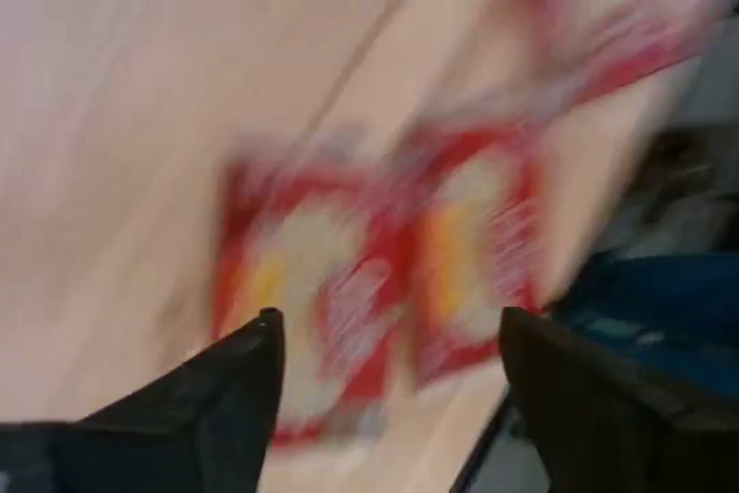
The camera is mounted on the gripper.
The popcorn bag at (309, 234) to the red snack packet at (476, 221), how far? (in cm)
10.9 centimeters

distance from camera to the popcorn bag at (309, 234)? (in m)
0.236 meters

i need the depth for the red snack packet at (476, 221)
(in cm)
27.7 centimeters

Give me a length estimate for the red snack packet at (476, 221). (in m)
0.155 meters

